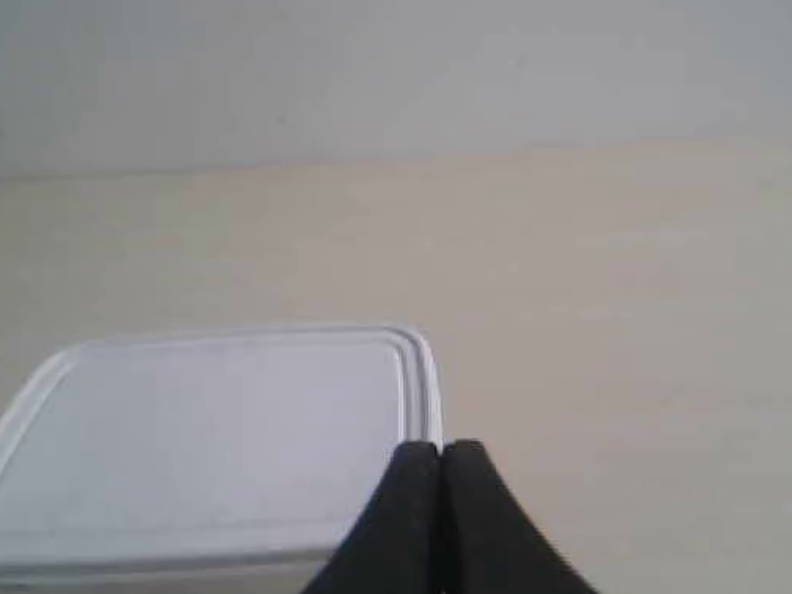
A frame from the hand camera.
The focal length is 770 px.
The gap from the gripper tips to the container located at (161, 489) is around 0.214 m.
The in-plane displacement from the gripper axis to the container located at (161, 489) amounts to 0.103 m to the left and 0.106 m down.
